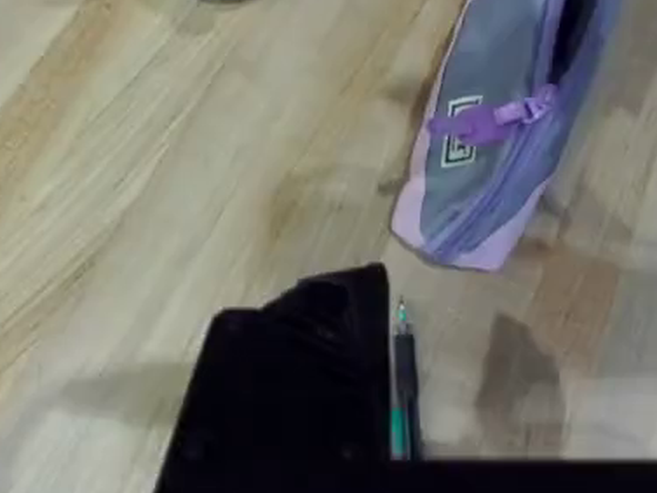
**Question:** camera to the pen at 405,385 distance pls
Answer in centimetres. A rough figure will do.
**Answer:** 34 cm.

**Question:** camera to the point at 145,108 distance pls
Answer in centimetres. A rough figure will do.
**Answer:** 38 cm.

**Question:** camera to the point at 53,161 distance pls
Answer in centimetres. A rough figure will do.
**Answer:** 37 cm.

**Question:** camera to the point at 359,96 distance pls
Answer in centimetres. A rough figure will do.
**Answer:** 39 cm.

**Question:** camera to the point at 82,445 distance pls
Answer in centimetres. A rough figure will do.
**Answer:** 32 cm.

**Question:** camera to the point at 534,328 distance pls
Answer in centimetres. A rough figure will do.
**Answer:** 36 cm.

